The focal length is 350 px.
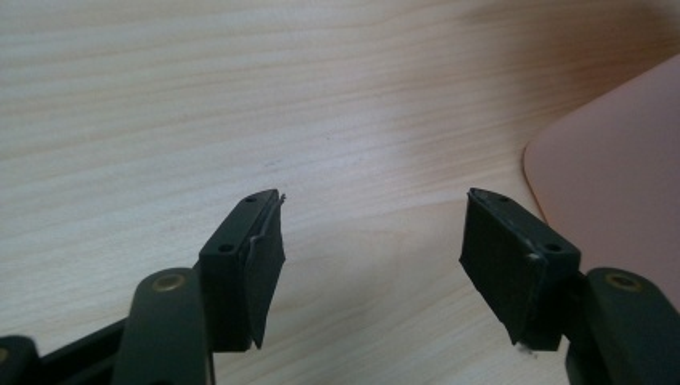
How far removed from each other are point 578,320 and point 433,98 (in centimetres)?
13.6

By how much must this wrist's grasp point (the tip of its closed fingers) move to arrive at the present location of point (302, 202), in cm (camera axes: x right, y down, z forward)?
(-2.6, -0.3, 4.0)

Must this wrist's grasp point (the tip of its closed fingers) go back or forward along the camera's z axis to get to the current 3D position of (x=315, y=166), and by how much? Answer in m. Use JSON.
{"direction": "forward", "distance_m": 0.045}

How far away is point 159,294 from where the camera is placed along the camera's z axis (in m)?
0.064

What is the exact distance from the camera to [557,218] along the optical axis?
0.557 ft

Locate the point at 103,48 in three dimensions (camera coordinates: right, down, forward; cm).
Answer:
(-10.1, -6.1, 14.7)

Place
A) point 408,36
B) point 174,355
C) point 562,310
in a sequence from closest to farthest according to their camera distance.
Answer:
point 174,355
point 562,310
point 408,36

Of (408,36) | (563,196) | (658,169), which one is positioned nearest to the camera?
(658,169)

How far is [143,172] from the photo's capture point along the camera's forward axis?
140 mm

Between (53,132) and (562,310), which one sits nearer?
(562,310)

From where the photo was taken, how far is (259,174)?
15.2 centimetres

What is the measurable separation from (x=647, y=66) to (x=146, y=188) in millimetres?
303

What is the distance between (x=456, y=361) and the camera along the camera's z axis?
6.09 inches

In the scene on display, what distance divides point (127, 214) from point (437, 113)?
149 millimetres

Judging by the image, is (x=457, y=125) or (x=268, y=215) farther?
(x=457, y=125)

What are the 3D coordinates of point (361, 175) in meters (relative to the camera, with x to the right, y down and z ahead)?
(0.010, -0.008, 0.163)

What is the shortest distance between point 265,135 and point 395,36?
0.090m

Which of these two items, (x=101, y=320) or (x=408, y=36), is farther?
(x=408, y=36)

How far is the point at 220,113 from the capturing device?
0.502 ft

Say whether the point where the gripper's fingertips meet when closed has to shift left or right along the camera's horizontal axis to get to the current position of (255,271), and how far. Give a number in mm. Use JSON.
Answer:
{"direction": "left", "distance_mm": 28}

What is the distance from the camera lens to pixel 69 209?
0.132m

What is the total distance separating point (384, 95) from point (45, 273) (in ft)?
0.521

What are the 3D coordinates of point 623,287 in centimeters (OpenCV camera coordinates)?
(5.2, 1.8, 6.4)

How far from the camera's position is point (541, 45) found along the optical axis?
208mm

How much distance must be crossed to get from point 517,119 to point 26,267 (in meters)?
0.231

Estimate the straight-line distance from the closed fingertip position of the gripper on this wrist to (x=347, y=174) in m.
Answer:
0.051

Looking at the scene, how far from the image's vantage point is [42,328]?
122 millimetres
